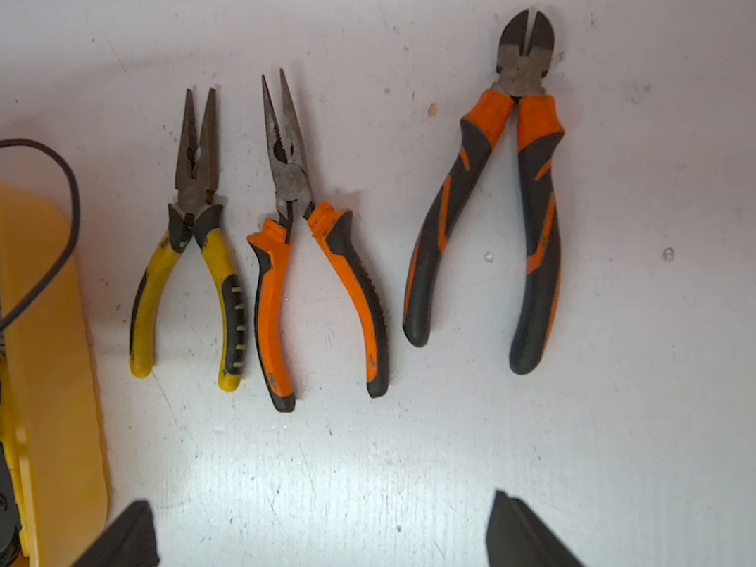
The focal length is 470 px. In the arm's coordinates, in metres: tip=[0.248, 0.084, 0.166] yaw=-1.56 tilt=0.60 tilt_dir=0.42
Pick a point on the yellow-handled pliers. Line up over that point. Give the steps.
Yellow-handled pliers: at (195, 217)
Where the gripper would land: (416, 385)
Gap right in the picture ≈ -0.125 m
Gap up in the picture ≈ 0.085 m
Picture right, in the arm's axes = (cos(yaw), sin(yaw)) = (cos(-1.56), sin(-1.56)) = (0.011, -1.000)
Picture up, in the arm's axes = (-sin(yaw), cos(yaw)) = (1.000, 0.011)
Move = gap right × picture right + gap up × picture up = -0.125 × (0.011, -1.000) + 0.085 × (1.000, 0.011) = (0.084, 0.126) m
Goal = tip + move = (0.248, 0.084) + (0.084, 0.126) = (0.332, 0.210) m
Length of the move = √(0.084² + 0.126²) = 0.151 m
Lined up before moving (within 0.02 m)? 0.151 ≥ 0.02, so no
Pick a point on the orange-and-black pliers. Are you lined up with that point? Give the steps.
Orange-and-black pliers: at (524, 58)
Where the gripper would land: (416, 385)
Gap right in the picture ≈ 0.055 m
Gap up in the picture ≈ 0.148 m
Picture right, in the arm's axes = (cos(yaw), sin(yaw)) = (cos(-1.56), sin(-1.56)) = (0.011, -1.000)
Picture up, in the arm's axes = (-sin(yaw), cos(yaw)) = (1.000, 0.011)
Move = gap right × picture right + gap up × picture up = 0.055 × (0.011, -1.000) + 0.148 × (1.000, 0.011) = (0.149, -0.053) m
Goal = tip + move = (0.248, 0.084) + (0.149, -0.053) = (0.397, 0.031) m
Length of the move = √(0.149² + (-0.053)²) = 0.158 m
Lined up (within 0.02 m)? 0.158 ≥ 0.02, so no
